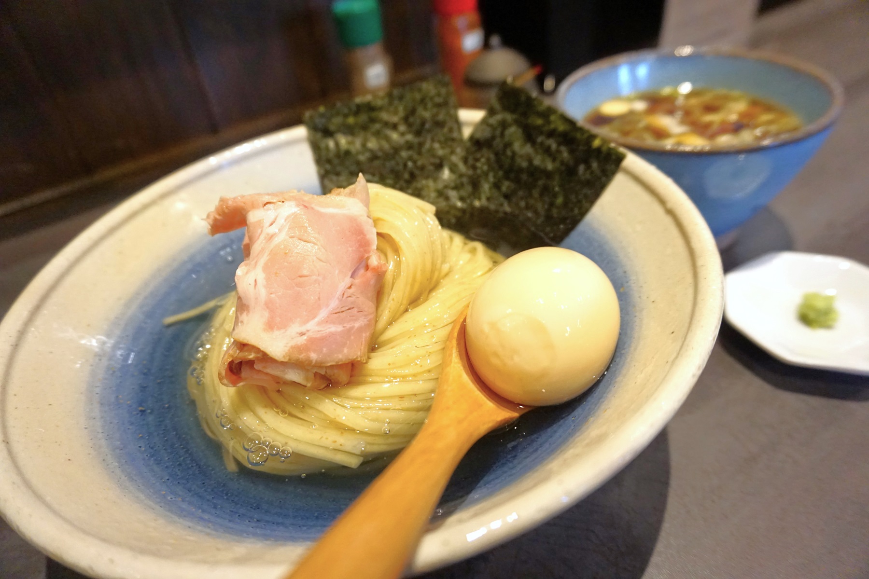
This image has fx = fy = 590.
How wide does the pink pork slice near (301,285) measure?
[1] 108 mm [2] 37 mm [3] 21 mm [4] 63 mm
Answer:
4
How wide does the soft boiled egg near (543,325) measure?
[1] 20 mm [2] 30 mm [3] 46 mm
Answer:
3
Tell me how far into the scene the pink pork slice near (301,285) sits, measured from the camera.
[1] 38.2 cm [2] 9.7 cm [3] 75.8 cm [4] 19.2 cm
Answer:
4
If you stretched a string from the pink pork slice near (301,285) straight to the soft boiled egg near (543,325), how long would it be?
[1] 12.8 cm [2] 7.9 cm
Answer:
2
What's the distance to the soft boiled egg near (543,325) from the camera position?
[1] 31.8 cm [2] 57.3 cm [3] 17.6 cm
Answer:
3
